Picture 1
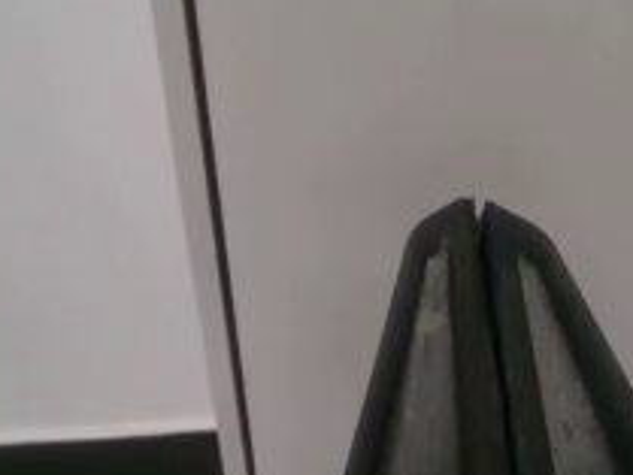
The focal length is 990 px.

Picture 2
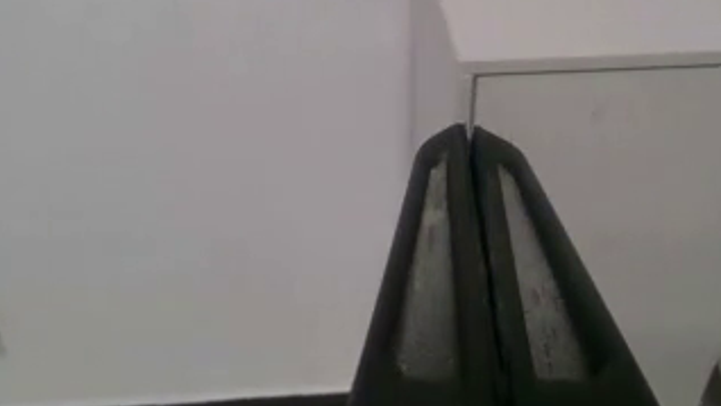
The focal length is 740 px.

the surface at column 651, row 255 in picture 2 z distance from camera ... 553 millimeters
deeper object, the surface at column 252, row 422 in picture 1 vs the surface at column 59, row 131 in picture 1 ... the surface at column 59, row 131 in picture 1
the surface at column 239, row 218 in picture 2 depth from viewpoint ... 863 millimeters
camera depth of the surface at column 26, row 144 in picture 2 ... 793 millimeters
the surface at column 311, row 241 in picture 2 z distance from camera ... 890 millimeters
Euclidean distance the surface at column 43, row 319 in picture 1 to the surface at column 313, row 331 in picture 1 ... 382 millimeters
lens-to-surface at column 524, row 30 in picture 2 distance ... 468 millimeters
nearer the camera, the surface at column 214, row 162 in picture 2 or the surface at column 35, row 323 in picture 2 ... the surface at column 214, row 162 in picture 2
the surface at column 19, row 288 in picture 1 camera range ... 671 millimeters
